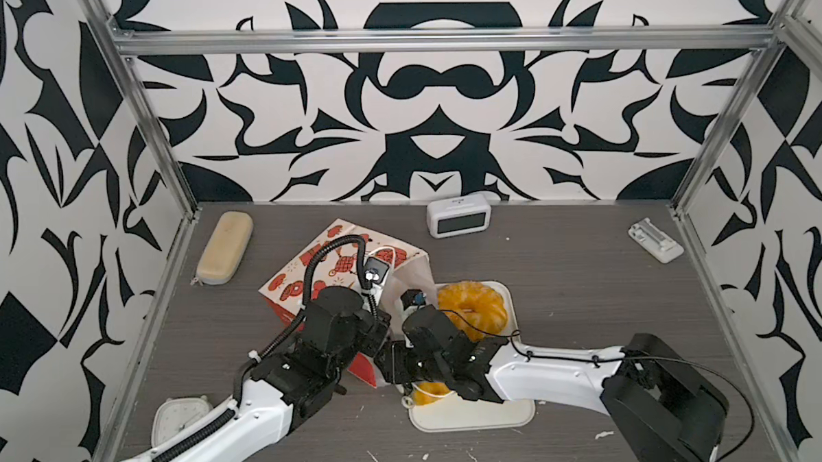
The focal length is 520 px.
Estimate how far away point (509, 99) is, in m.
1.06
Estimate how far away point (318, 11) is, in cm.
92.6
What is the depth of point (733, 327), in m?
1.08
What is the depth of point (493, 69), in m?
1.02
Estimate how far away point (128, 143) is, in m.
1.04
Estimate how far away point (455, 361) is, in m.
0.72
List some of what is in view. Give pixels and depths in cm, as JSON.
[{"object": "beige glasses case", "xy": [227, 245], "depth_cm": 110.8}, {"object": "small white remote device", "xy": [660, 245], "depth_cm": 113.5}, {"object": "white digital alarm clock", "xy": [471, 215], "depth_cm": 111.4}]
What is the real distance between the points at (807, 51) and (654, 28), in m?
0.24
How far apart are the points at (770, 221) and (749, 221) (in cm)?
5.3
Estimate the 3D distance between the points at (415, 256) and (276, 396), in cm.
35.7
